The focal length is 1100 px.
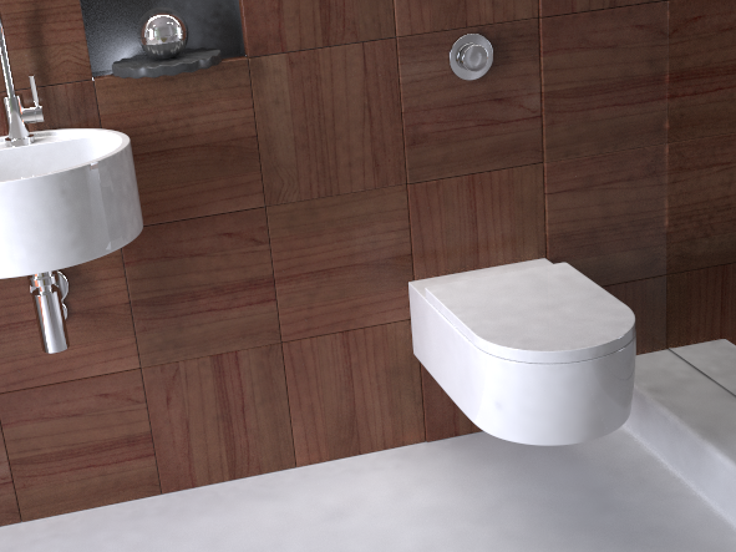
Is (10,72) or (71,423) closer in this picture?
(10,72)

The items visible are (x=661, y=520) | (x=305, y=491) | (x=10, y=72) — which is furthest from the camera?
(x=305, y=491)

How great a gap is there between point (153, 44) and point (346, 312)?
0.74 meters

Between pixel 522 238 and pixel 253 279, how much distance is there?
0.62 m

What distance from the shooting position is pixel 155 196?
2.28 m

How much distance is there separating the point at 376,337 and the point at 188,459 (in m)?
0.51

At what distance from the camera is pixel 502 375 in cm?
208

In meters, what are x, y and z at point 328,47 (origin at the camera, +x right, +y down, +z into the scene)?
(-0.08, -0.47, 2.28)

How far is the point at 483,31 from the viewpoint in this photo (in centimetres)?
236

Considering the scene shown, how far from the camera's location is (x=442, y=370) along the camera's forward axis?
2.35m

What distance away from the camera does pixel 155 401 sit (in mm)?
2421

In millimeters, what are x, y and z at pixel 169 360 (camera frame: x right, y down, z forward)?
(-434, 186, 2399)

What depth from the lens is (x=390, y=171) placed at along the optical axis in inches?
94.6

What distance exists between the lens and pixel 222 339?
7.93ft

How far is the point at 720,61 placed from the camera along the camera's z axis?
2297mm

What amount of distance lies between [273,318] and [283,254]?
15 cm

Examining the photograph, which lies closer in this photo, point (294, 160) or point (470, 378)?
point (470, 378)

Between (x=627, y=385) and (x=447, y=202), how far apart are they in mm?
590

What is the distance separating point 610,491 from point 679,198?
68cm

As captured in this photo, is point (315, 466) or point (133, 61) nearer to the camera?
point (133, 61)

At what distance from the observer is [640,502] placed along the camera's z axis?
7.66ft

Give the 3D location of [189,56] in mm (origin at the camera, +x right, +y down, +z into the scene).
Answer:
(-354, -436, 2175)

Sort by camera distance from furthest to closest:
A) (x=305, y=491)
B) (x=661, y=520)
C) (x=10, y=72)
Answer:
(x=305, y=491), (x=661, y=520), (x=10, y=72)
